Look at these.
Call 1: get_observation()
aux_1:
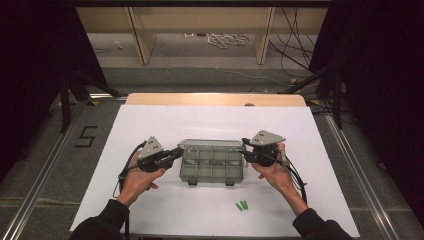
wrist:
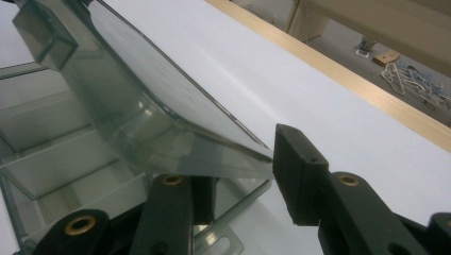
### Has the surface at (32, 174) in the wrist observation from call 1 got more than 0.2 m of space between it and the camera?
nope

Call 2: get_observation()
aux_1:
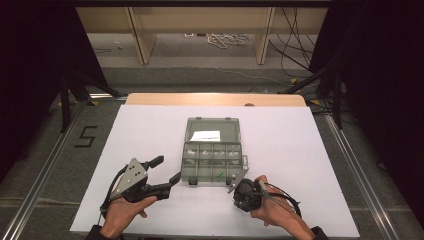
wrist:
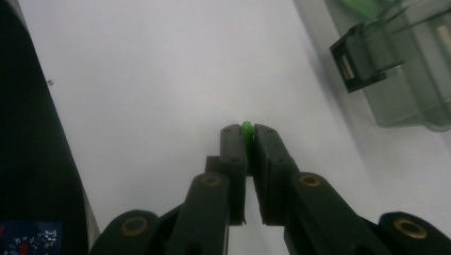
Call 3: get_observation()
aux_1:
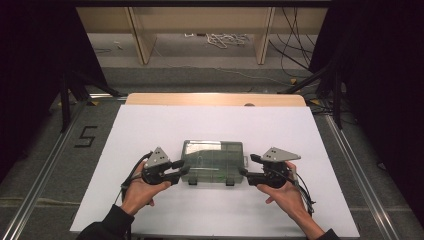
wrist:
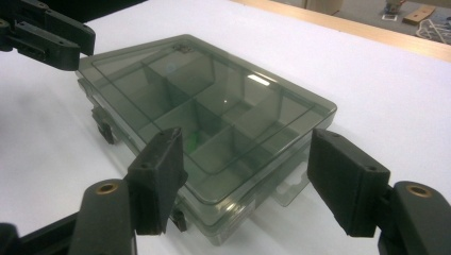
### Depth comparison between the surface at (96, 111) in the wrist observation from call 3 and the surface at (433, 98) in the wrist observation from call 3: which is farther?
surface at (433, 98) in the wrist observation from call 3

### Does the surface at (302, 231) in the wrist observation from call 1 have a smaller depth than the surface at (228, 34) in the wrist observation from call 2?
nope

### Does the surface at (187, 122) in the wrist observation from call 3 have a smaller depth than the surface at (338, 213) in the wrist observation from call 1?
nope

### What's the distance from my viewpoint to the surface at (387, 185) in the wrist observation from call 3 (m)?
0.070

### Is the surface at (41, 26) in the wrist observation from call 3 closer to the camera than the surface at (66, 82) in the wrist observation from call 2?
nope

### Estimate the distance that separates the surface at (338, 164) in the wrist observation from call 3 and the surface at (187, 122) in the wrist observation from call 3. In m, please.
0.151

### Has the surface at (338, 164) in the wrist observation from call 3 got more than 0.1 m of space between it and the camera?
nope

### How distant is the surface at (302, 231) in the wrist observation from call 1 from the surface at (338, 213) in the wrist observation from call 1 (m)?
0.128

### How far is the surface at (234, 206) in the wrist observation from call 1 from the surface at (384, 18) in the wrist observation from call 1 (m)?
1.587

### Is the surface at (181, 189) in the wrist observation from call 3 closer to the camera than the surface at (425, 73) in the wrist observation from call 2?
nope

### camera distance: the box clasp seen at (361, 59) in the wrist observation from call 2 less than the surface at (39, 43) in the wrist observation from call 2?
yep

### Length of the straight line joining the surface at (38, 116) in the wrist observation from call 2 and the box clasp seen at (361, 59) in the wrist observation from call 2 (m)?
0.163

